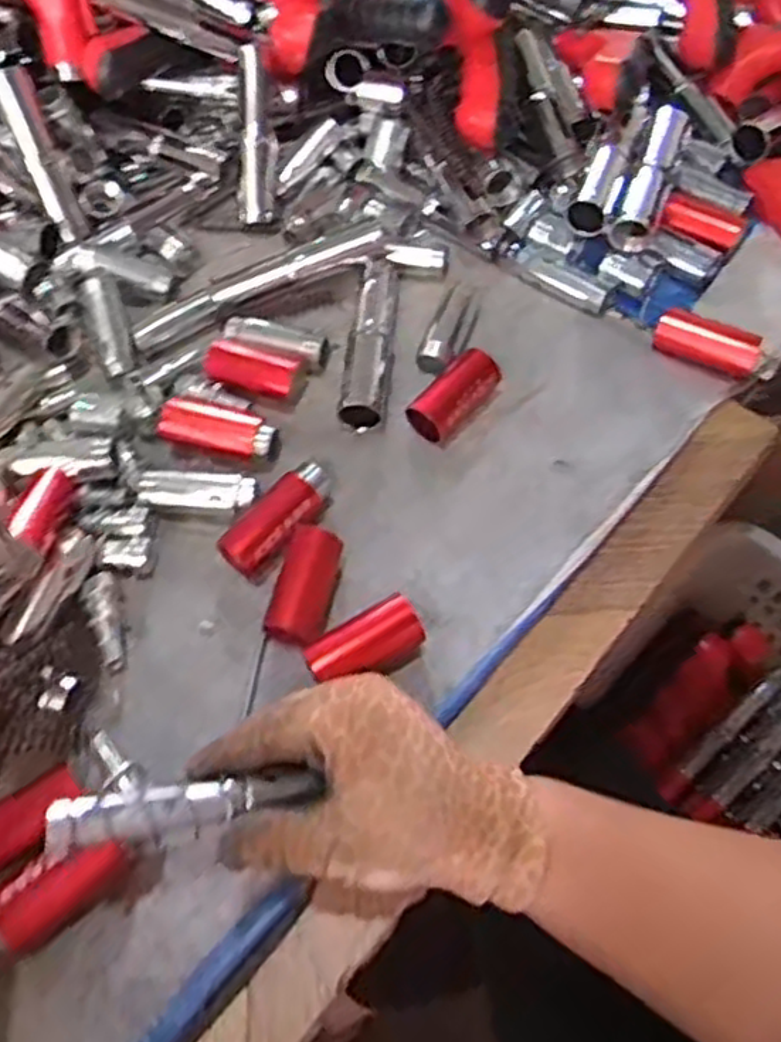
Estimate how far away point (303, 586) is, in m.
0.474
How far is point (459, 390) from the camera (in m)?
0.543
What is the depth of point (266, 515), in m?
0.504
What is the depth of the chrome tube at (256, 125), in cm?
66.2
